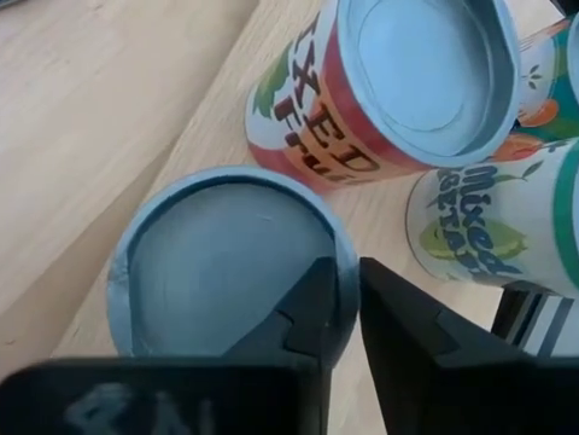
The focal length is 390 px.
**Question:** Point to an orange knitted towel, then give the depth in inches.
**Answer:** I don't see any orange knitted towel in this image.

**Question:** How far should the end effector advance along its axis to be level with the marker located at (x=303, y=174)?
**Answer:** I can't find the marker in this picture.

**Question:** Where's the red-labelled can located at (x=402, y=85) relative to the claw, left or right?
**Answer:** right

